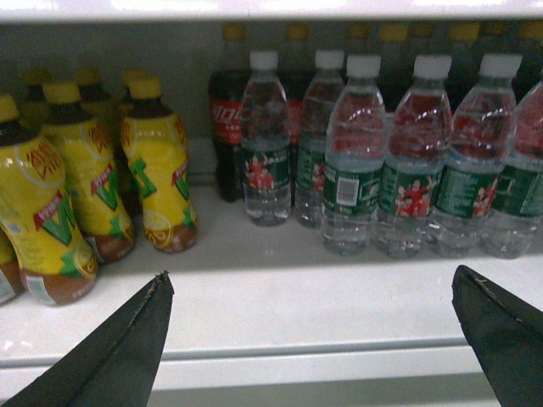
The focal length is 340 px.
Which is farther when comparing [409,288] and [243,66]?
[243,66]

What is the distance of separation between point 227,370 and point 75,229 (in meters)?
0.202

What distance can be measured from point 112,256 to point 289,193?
234 millimetres

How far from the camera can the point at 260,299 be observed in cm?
36.1

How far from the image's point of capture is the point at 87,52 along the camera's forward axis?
18.15 inches

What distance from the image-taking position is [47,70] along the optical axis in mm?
428

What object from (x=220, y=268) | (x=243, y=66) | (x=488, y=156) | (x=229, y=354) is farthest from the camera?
(x=243, y=66)

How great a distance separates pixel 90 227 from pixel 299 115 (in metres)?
0.270

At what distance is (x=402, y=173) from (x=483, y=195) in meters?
0.092

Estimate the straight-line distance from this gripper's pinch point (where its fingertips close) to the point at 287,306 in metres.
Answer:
0.263

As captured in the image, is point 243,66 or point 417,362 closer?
point 417,362

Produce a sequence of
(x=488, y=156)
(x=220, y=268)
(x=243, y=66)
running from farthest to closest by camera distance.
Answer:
(x=243, y=66) → (x=220, y=268) → (x=488, y=156)

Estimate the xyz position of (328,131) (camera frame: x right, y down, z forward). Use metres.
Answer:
(0.052, -0.085, 0.361)

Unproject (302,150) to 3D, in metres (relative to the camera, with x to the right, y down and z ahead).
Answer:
(0.028, -0.077, 0.423)

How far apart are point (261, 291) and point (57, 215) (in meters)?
0.210

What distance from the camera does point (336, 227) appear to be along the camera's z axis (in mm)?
401

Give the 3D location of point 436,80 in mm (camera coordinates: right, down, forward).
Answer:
(149, -126, 323)

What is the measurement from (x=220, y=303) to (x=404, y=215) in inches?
8.70

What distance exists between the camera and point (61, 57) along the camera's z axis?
1.505 ft

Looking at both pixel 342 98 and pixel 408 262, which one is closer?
pixel 342 98

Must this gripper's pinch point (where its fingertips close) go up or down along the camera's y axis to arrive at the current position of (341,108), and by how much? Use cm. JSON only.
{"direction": "up", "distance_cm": 12.8}

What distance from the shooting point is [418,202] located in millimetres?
367

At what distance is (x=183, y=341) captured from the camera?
0.315 metres

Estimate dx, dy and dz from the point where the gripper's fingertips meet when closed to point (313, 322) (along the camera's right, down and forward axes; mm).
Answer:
(24, 86, 233)

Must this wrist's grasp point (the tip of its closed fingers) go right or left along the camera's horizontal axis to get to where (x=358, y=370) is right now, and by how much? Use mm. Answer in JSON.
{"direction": "right", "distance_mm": 64}

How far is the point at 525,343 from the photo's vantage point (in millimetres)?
76

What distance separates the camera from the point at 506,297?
0.276 feet
